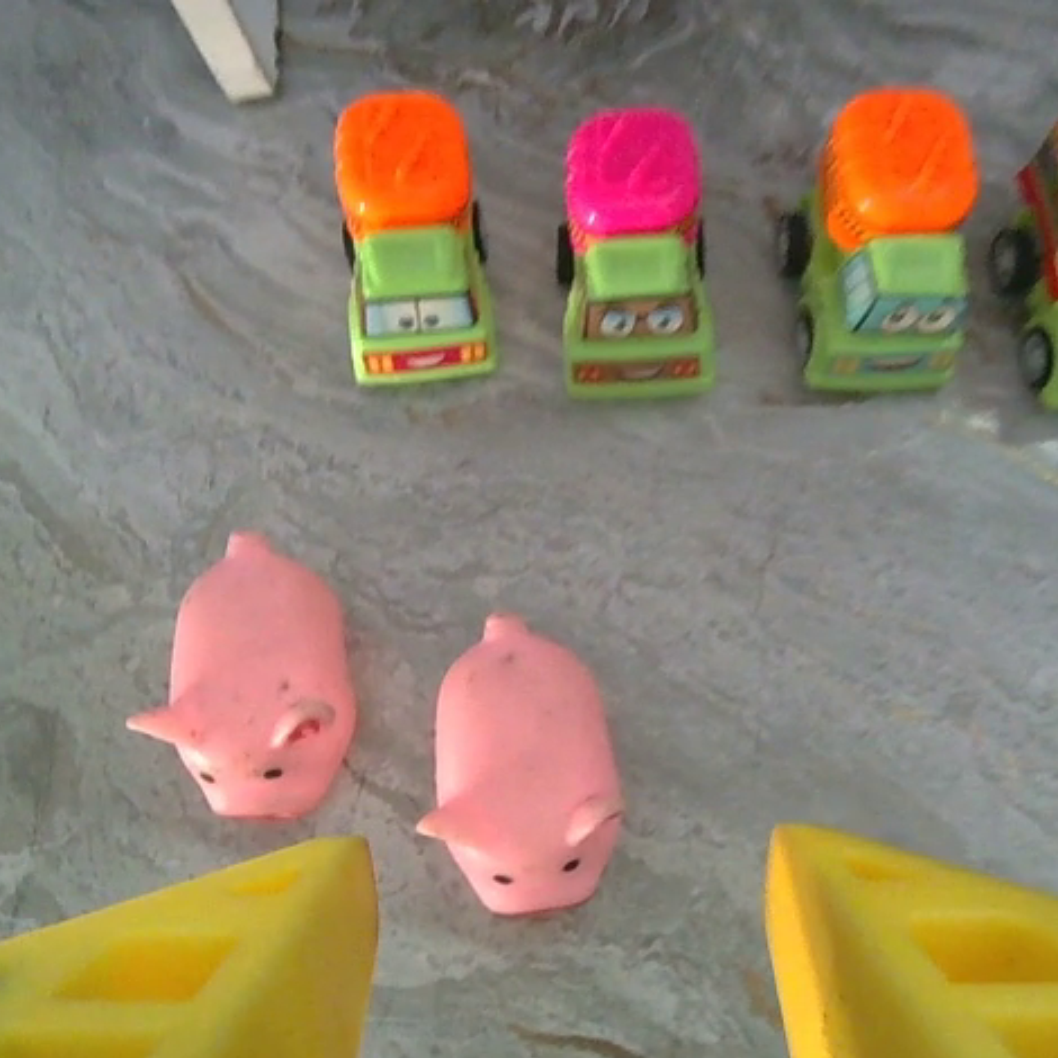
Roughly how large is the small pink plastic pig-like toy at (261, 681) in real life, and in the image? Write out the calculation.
Actual span ≈ 4.3 cm
Opposite edges: (207, 803), (311, 573)
Apparent span = √((311 - 207)² + (803 - 573)²) = 252 px
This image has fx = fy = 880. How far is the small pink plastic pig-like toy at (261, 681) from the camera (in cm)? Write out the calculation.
Depth = focal length × actual span / apparent span = 880 × 4.3 / 252 = 15.0 cm
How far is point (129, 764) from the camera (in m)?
0.170
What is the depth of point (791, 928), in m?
0.086
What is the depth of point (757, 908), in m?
0.154
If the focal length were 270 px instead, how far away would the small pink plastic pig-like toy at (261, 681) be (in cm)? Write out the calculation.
Depth = focal length × actual span / apparent span = 270 × 4.3 / 252 = 4.6 cm
